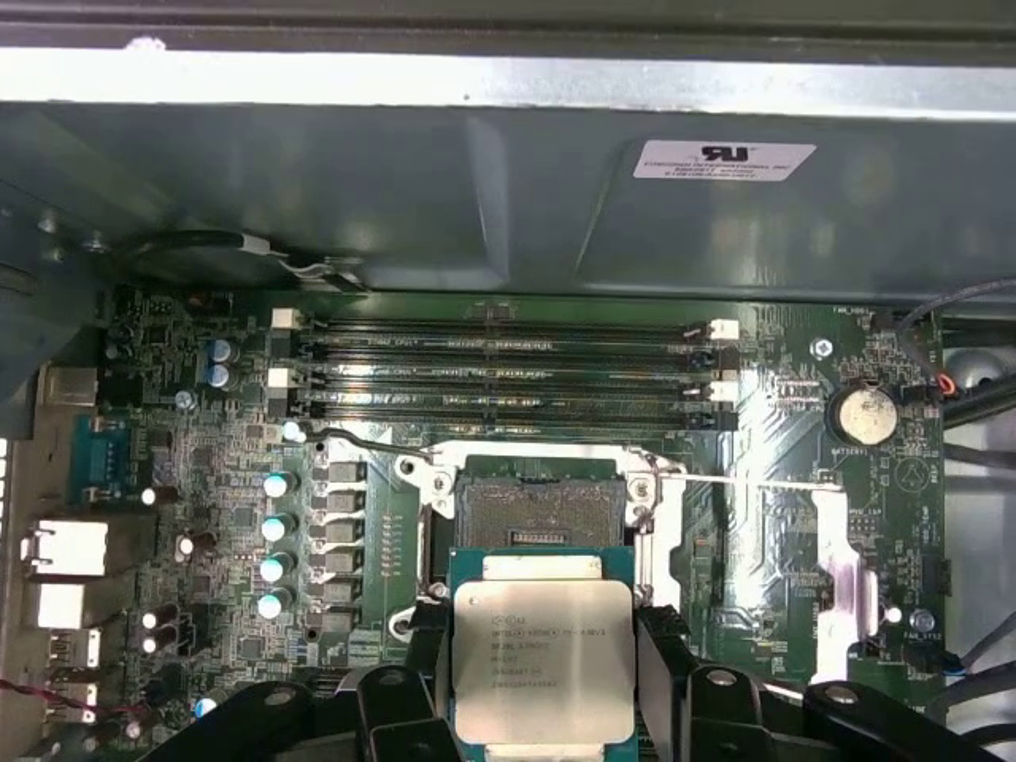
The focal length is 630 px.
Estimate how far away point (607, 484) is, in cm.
21.9
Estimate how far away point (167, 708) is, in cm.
22.0
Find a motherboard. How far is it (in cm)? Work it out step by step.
Position in the image: (308, 445)
Endpoints: (107, 524), (942, 524)
Span in the image = 942 - 107 = 835 px
Real span ≈ 28.5 cm
Depth = focal length * real span / span in the image = 630 * 28.5 / 835 = 21.5 cm
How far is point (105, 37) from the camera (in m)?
0.080
